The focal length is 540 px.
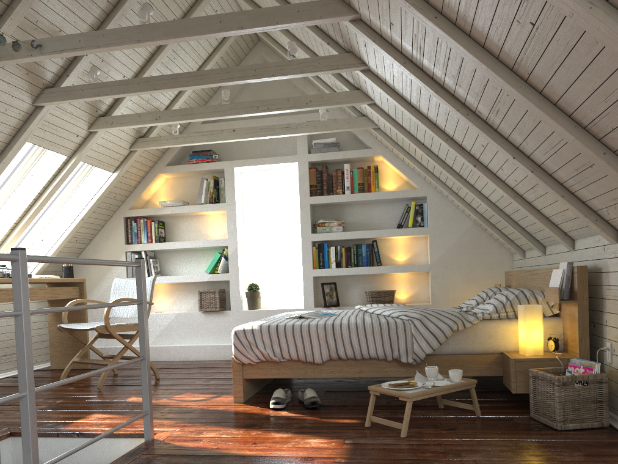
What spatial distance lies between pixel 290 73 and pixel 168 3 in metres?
1.24

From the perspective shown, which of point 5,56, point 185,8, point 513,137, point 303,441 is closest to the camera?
point 303,441

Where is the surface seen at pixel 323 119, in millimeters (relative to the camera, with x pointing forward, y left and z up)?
(4419, -114, 882)

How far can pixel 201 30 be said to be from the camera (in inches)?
106

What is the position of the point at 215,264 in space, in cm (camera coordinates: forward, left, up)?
(510, 88, -31)

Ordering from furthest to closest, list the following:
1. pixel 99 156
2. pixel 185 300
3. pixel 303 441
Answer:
1. pixel 185 300
2. pixel 99 156
3. pixel 303 441

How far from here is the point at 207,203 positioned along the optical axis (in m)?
5.14

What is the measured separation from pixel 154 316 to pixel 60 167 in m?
1.65

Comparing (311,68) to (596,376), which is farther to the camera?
(311,68)

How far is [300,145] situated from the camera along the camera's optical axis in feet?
16.3

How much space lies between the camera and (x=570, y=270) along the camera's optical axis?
2.60 meters

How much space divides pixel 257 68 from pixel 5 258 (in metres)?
2.05

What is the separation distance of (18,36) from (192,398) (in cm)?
226

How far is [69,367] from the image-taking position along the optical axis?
393 cm

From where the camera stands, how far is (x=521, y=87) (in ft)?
6.13

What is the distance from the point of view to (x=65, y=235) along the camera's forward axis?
4.79 meters

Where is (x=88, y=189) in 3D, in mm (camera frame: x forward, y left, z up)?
(4778, 1924, 367)

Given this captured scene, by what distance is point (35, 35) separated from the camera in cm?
320

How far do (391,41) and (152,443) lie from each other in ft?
6.83

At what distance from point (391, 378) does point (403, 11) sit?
2332 millimetres

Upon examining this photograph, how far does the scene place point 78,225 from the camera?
15.8 feet

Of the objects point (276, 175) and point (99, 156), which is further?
point (276, 175)

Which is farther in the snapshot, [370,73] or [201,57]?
[201,57]
